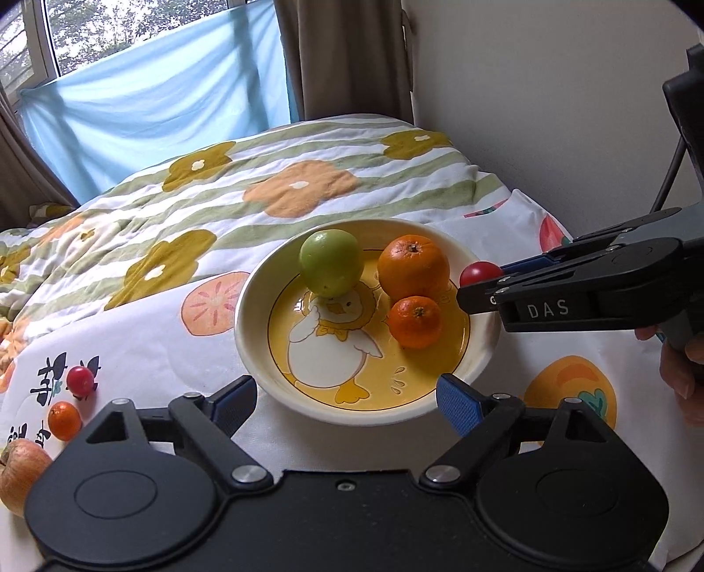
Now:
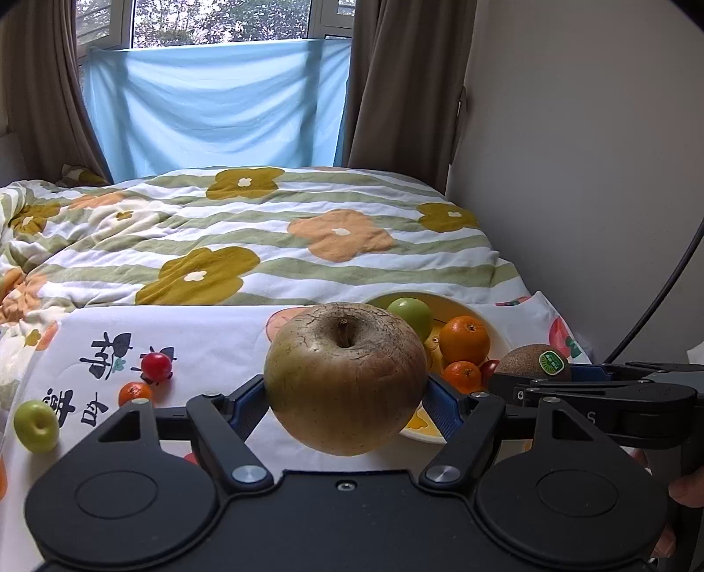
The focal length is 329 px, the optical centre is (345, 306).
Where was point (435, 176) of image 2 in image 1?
[399, 106]
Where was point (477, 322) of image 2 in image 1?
[425, 239]
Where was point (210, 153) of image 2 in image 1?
[164, 148]
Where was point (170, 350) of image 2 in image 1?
[96, 359]
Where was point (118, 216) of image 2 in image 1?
[82, 237]
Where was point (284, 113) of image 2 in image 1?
[227, 87]
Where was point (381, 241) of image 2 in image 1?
[343, 183]
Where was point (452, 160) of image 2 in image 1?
[412, 86]
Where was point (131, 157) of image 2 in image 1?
[91, 177]
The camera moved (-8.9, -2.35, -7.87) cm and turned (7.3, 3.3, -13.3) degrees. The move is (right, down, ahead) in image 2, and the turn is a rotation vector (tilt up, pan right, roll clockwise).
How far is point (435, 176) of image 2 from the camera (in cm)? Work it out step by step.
Same point in image 1: (399, 106)
Lens distortion: too large to triangulate
Depth ~ 142.3 cm
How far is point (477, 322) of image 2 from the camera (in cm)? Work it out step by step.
Same point in image 1: (425, 239)
Lens distortion: too large to triangulate
Depth ~ 33.3 cm
